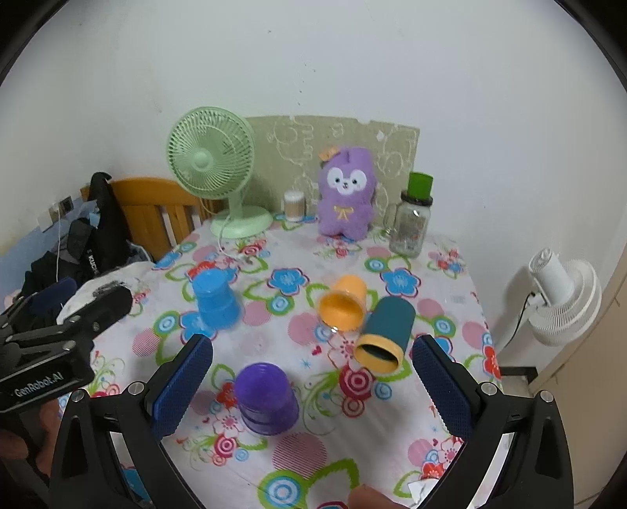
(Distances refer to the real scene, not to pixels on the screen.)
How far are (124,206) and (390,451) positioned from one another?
118.3 cm

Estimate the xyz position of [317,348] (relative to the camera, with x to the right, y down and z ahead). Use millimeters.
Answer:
(8, 114, 328)

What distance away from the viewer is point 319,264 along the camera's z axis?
19.45 inches

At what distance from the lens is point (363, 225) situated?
557 millimetres

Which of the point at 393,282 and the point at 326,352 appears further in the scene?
the point at 393,282

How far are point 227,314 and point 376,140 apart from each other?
512mm

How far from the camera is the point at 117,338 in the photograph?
0.310 meters

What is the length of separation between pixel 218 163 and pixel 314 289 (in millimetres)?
316

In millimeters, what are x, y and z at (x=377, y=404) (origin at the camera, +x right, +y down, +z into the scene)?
(82, 169, 258)

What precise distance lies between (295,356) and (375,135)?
1.707 feet

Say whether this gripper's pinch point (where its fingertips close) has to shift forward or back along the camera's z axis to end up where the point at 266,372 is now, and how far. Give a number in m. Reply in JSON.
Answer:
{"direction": "forward", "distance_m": 0.084}

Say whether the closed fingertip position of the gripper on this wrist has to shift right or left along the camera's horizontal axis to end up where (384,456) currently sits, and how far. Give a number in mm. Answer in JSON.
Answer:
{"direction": "right", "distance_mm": 81}

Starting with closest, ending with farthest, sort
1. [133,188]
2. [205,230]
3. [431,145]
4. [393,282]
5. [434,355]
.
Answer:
[434,355] < [393,282] < [431,145] < [205,230] < [133,188]

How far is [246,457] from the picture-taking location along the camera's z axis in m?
0.200

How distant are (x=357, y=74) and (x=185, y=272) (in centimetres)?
60.3

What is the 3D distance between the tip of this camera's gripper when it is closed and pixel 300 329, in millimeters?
238

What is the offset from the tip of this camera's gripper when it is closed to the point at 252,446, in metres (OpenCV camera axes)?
(-0.068, 0.166, 0.083)

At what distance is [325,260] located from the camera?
1.661ft

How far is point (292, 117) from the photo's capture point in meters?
0.532

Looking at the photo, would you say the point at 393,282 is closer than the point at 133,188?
Yes

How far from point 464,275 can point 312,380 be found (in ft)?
1.366

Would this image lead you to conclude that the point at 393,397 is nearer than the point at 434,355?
No

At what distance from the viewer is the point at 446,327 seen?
35.5cm

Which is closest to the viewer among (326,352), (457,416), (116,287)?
(457,416)

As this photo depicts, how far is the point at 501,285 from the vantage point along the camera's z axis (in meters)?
0.638

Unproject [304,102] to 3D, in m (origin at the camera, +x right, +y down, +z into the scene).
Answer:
(-0.017, -0.415, 0.502)

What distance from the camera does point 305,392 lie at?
0.276 metres
